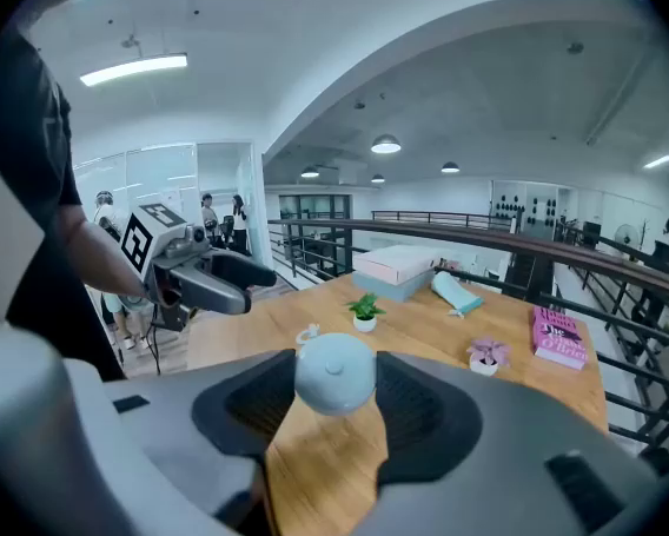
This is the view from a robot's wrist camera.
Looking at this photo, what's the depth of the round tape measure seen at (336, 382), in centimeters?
about 9.9 cm
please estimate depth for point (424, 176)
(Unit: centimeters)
about 532.3 cm
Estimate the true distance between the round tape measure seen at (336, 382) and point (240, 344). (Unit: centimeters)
about 44.2 cm
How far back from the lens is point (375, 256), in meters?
about 0.718 m
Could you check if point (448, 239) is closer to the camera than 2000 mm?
yes
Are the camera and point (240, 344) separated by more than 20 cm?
yes
